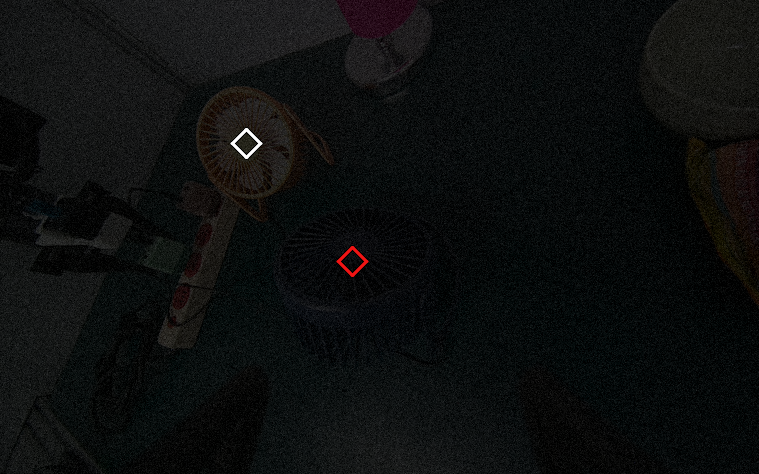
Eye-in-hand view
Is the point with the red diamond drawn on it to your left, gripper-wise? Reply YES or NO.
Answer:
YES
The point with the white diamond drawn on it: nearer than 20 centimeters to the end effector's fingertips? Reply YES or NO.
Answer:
NO
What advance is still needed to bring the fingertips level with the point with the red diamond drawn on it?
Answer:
11.3 centimeters
